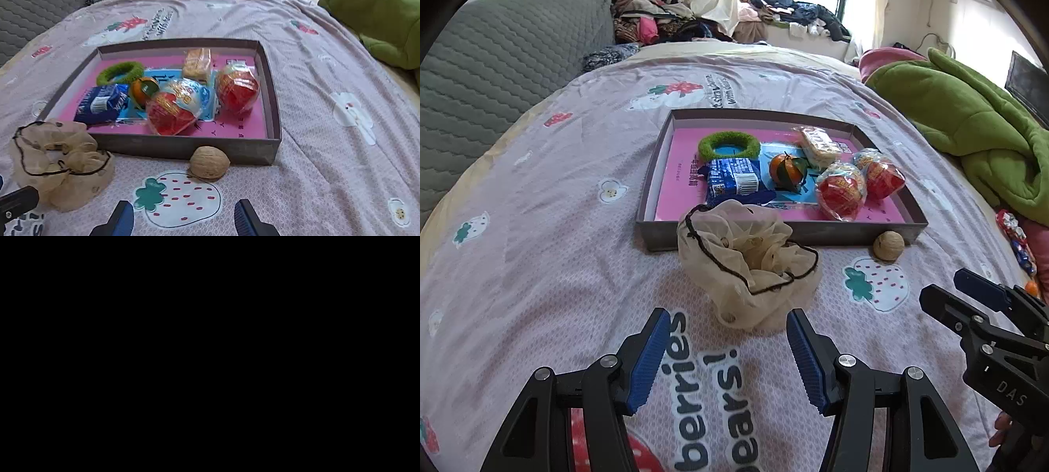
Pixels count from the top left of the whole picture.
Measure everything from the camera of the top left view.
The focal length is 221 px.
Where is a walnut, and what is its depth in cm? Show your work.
Position in the image: (210, 163)
Edges: (191, 157), (227, 170)
Apparent size = sqrt((227 - 191)^2 + (170 - 157)^2) = 38 px
Actual size: about 3.4 cm
Distance from the camera = focal length * actual size / apparent size = 221 * 3.4 / 38 = 19.8 cm
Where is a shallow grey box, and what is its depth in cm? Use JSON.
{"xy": [187, 148], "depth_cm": 20.6}
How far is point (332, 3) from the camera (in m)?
0.45
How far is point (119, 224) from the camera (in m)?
0.10
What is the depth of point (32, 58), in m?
0.47
